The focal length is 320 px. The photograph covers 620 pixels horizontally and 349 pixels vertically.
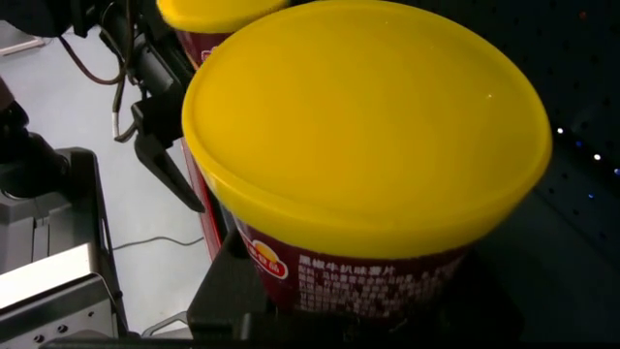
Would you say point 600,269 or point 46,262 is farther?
point 46,262

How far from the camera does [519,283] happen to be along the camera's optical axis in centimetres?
28.2

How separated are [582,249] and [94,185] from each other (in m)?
0.636

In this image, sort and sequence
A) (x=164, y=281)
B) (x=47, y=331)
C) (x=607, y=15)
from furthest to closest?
(x=164, y=281) → (x=47, y=331) → (x=607, y=15)

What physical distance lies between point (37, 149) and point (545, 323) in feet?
2.113

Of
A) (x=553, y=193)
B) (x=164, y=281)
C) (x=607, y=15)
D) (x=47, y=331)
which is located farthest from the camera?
(x=164, y=281)

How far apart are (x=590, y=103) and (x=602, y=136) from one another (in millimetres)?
28

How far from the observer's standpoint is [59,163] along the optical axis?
0.498m

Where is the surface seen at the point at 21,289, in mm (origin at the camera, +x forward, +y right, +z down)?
(410, -367, 149)

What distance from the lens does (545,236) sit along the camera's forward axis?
0.296 metres

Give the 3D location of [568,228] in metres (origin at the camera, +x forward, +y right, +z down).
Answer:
(0.292, 0.244, 0.050)

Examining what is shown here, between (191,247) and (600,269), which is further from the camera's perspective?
(191,247)

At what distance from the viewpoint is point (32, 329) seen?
0.404 metres

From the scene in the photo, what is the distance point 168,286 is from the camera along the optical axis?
4.136ft

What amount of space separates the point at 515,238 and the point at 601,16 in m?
0.192

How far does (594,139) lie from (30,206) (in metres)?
0.696

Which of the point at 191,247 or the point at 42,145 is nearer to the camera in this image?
the point at 42,145

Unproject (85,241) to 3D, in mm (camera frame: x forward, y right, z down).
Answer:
(450, -314, 96)

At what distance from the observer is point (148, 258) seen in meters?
1.341

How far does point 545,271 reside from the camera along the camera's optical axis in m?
0.282

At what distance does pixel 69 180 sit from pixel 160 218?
989 mm

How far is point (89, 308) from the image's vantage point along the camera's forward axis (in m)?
0.416

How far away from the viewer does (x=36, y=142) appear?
459 mm
